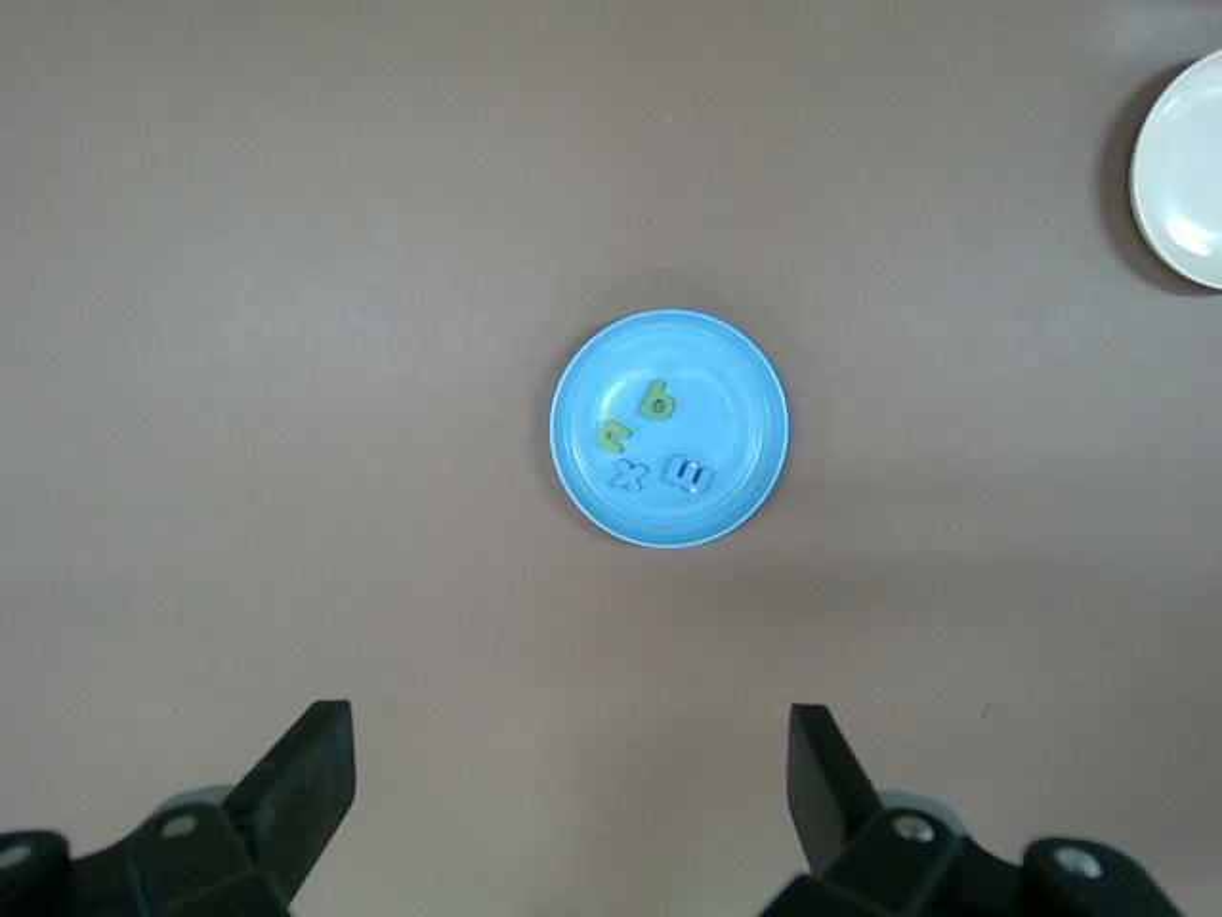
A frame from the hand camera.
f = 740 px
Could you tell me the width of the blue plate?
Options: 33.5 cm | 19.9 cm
19.9 cm
